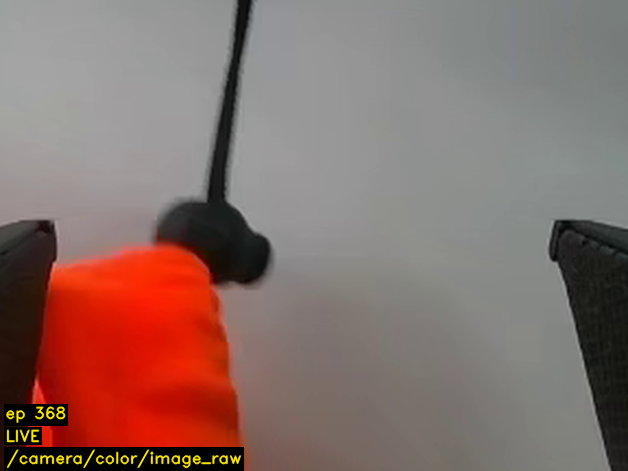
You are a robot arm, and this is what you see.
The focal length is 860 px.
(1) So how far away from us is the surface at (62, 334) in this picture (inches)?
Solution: 4.2 inches
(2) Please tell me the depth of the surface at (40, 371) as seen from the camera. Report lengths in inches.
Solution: 4.2 inches
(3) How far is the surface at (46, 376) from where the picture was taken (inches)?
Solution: 4.0 inches
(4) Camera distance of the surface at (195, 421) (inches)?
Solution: 4.3 inches
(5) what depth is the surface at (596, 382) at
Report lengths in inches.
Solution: 3.9 inches
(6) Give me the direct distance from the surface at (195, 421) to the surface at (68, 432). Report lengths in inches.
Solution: 0.6 inches
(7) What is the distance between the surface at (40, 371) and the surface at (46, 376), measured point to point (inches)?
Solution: 0.2 inches
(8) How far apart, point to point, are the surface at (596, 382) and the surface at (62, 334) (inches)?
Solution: 2.5 inches
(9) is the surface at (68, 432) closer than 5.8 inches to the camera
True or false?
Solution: true
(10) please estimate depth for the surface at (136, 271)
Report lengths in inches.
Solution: 4.7 inches
